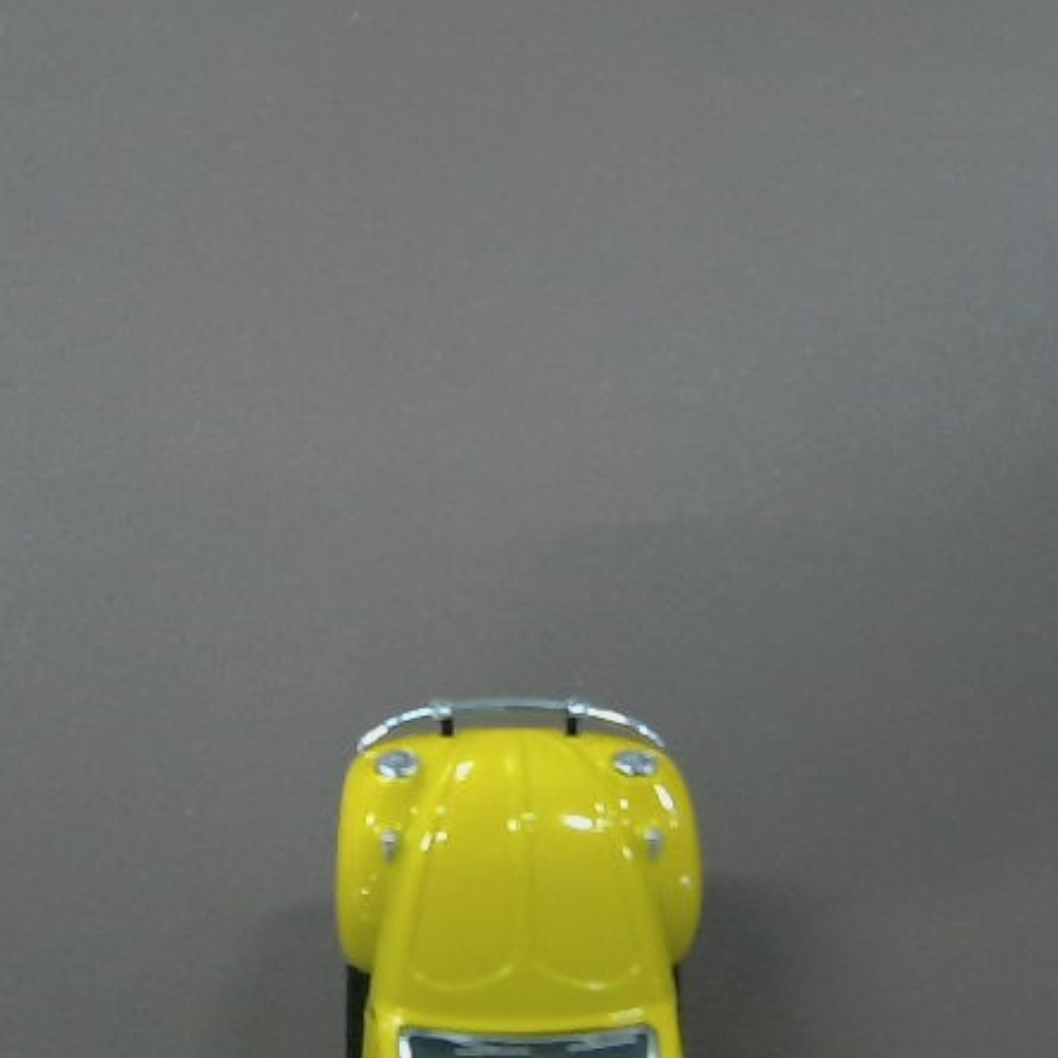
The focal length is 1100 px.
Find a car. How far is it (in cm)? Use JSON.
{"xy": [519, 852], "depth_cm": 13.1}
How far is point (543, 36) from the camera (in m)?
0.256
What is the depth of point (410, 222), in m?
0.238
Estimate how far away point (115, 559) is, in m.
0.210
